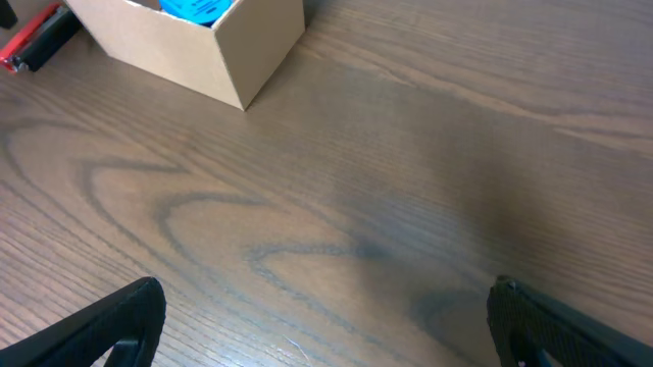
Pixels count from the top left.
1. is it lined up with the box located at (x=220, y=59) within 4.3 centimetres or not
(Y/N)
N
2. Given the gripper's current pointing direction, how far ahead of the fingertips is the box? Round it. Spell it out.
twenty-two centimetres
